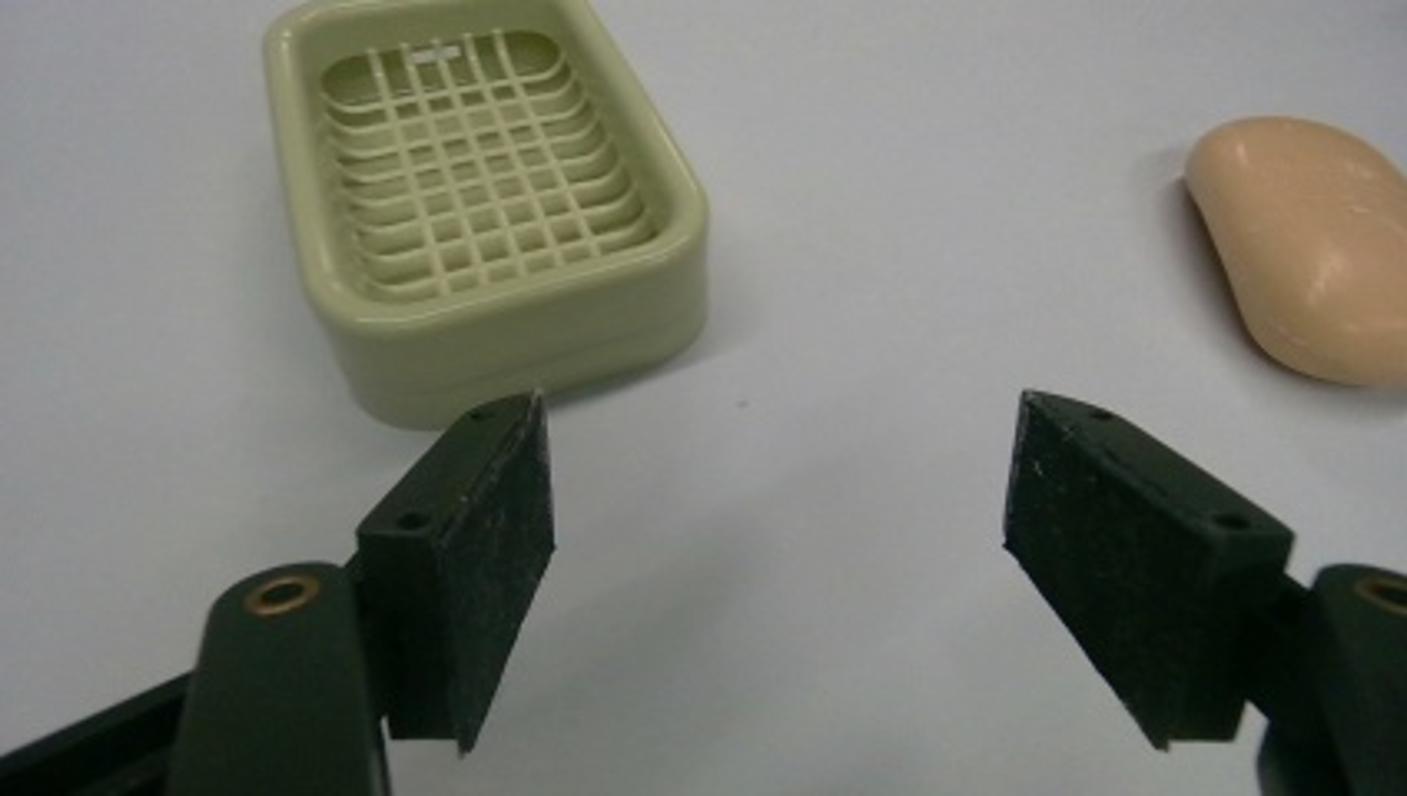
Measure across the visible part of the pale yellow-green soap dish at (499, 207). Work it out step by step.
Physical size ~ 8.2 cm
Edges: (293, 229), (681, 157)
Size in pixels = sqrt((681 - 293)**2 + (229 - 157)**2) = 395 px
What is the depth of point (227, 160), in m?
0.201
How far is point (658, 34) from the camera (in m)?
0.250
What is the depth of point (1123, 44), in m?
0.268
